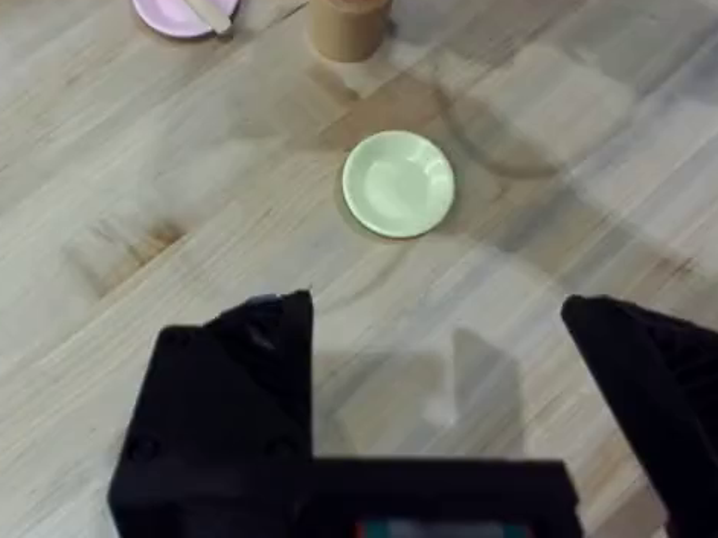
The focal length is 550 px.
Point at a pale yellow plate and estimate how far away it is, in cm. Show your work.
Location: (398, 174)
Endpoints: (343, 184), (453, 184)
Apparent size = 453 - 343 = 110 px
Actual size ≈ 7.8 cm
Distance = focal length × actual size / apparent size = 550 × 7.8 / 110 = 39.0 cm
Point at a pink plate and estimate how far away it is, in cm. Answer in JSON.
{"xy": [163, 11], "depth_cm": 41.9}
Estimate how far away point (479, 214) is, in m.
0.40
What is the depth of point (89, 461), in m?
0.35
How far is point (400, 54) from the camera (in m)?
0.43
